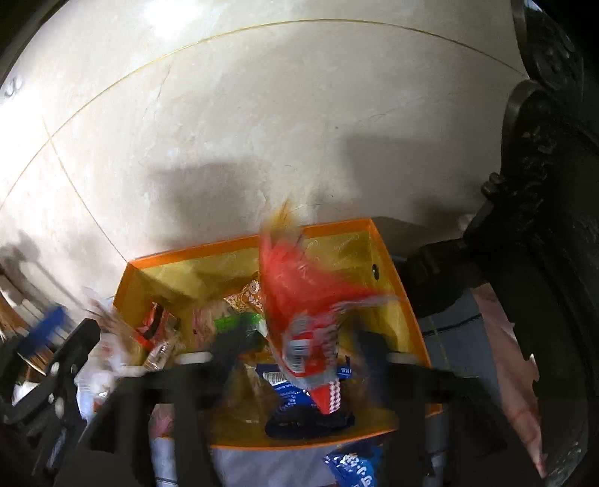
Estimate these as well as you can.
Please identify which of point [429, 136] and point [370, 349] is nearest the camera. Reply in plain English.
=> The nearer to the camera, of point [429, 136] and point [370, 349], is point [370, 349].
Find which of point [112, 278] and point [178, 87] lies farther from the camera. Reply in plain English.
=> Comparing how far point [112, 278] and point [178, 87] are from the camera, the farther is point [112, 278].
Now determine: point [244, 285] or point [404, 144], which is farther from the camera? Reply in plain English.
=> Measured from the camera, the farther of point [244, 285] and point [404, 144] is point [244, 285].
